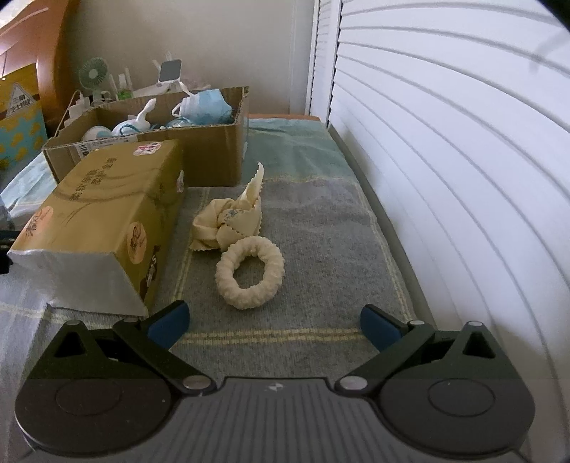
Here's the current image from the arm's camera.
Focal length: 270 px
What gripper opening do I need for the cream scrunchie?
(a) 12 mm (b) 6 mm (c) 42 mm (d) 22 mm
c
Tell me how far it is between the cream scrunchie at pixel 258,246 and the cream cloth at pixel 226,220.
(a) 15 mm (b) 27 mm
b
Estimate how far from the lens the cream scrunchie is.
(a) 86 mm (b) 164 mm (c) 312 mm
b
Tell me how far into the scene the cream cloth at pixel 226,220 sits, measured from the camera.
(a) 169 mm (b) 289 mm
a
